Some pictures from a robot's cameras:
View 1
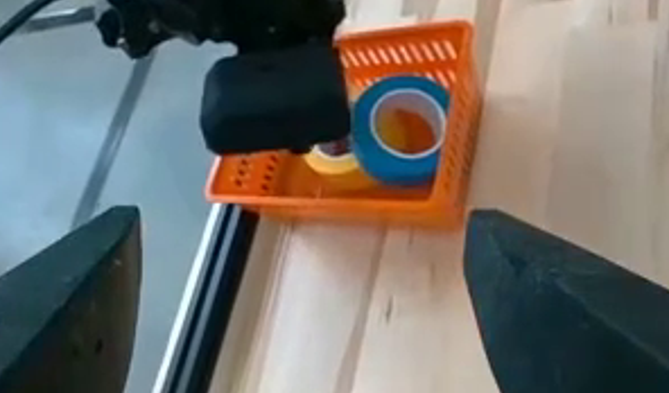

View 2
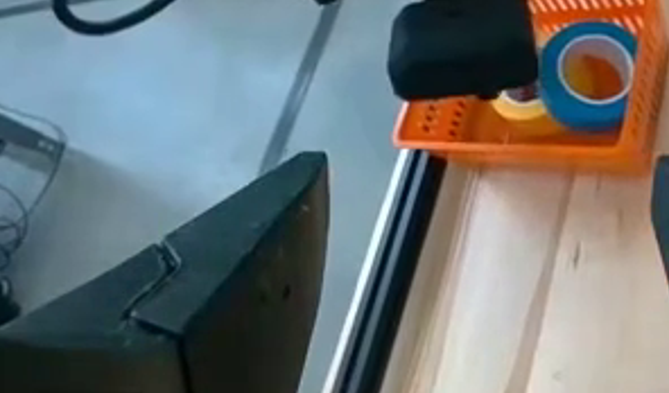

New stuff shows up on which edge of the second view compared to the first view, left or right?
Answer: Left
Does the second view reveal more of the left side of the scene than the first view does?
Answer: Yes
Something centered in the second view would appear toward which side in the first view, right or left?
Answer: Left
